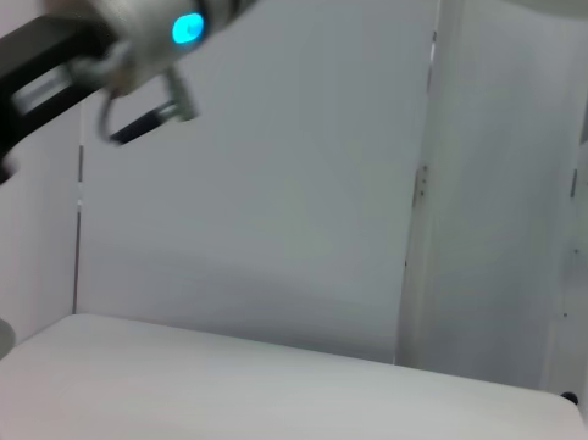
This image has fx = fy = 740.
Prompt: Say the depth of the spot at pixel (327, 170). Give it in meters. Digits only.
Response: 0.829

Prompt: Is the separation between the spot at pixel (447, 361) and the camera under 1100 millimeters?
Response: Yes.

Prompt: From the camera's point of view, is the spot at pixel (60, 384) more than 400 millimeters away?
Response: Yes.

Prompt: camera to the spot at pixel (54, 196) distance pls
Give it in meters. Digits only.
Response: 0.814

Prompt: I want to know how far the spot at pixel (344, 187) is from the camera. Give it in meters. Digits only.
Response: 0.831

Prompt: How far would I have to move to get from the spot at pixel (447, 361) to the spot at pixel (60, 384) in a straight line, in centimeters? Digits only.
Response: 43.5

